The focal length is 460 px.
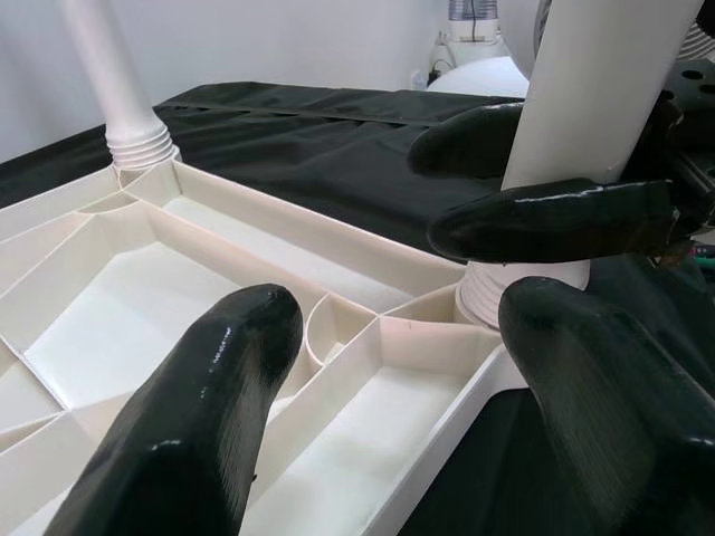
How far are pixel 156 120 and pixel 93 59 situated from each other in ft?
0.18

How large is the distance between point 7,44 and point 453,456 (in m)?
0.55

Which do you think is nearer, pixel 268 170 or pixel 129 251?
pixel 129 251

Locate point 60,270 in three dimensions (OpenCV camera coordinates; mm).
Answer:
(-180, 7, 268)

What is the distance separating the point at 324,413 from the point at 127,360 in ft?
0.36

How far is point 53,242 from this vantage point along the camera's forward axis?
29.3 cm

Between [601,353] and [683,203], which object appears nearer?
[601,353]

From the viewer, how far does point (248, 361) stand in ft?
0.23

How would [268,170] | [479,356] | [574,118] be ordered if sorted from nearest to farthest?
1. [574,118]
2. [479,356]
3. [268,170]

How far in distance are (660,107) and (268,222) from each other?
0.23 meters

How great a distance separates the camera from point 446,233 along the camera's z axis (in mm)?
157

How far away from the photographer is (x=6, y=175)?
448mm

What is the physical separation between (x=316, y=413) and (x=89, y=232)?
20.6 cm

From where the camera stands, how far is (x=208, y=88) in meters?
0.68

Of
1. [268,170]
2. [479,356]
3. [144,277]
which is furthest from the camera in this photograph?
[268,170]

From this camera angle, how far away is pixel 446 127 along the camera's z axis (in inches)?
8.00

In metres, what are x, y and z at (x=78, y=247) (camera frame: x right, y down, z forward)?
(-0.177, -0.007, 0.281)

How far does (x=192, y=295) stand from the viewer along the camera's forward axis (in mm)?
266

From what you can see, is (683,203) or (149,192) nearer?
(683,203)

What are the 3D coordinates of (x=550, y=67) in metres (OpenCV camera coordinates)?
(0.059, -0.061, 0.144)

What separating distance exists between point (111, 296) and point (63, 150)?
0.31 metres

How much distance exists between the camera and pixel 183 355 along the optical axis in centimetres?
6.7

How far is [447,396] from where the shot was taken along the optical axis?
0.19 meters
